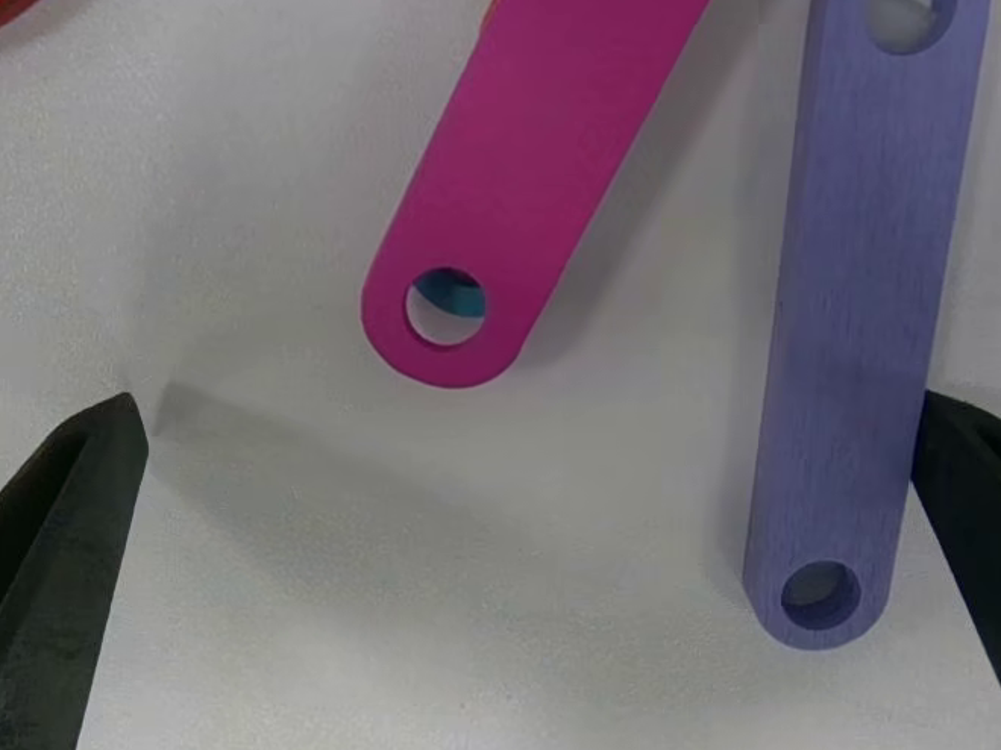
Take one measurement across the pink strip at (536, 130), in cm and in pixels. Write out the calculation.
Real size ≈ 2.0 cm
Edge pixels: (455, 86), (616, 173)
Apparent size = √((616 - 455)² + (173 - 86)²) = 183 px
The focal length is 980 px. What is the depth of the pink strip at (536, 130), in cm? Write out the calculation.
Distance = focal length × real size / apparent size = 980 × 2.0 / 183 = 10.7 cm
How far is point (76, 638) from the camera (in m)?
0.098
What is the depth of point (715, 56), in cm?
11.4
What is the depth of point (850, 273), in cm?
11.6
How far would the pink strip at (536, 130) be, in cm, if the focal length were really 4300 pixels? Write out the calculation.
Distance = focal length × real size / apparent size = 4300 × 2.0 / 183 = 47.0 cm
